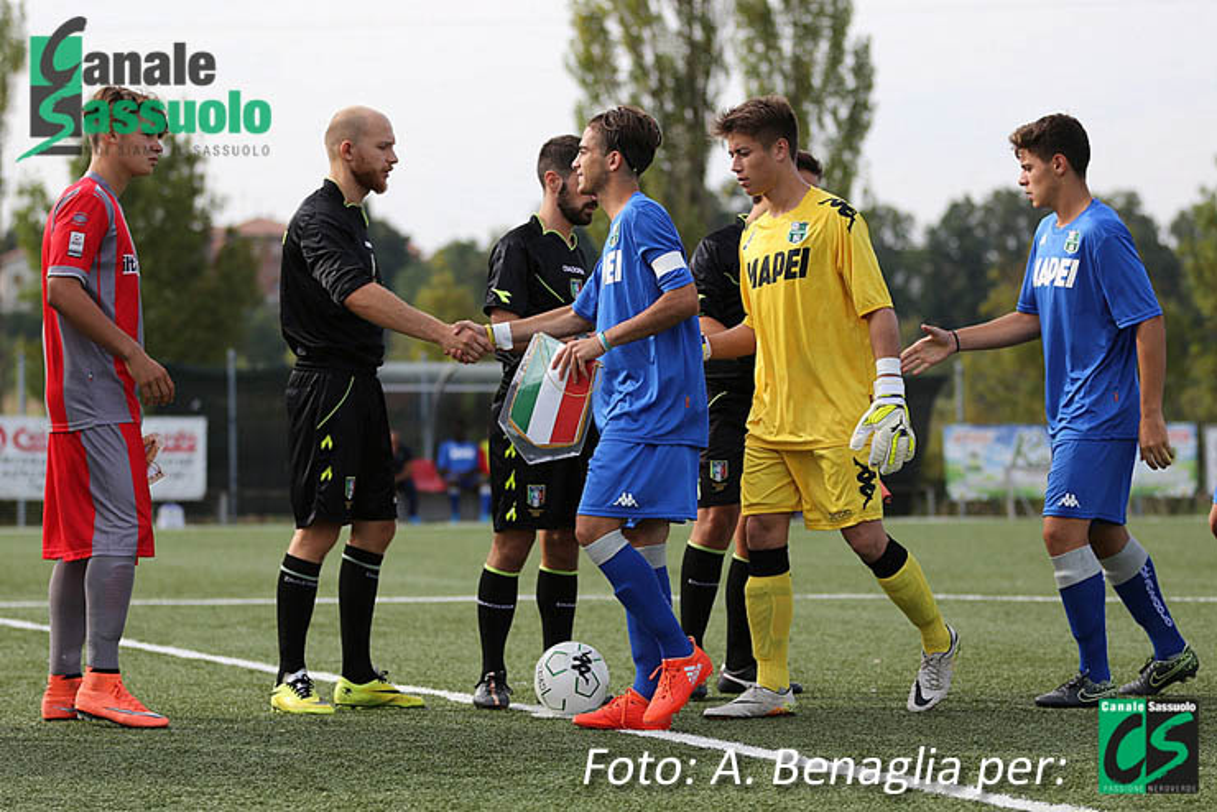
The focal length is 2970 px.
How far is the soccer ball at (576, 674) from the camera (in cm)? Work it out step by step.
Edge pixels: (533, 680), (609, 680)
Physical size ≈ 28.1 cm
Apparent size = 609 - 533 = 76 px
Distance from the camera = focal length * physical size / apparent size = 2970 * 28.1 / 76 = 1098.1 cm
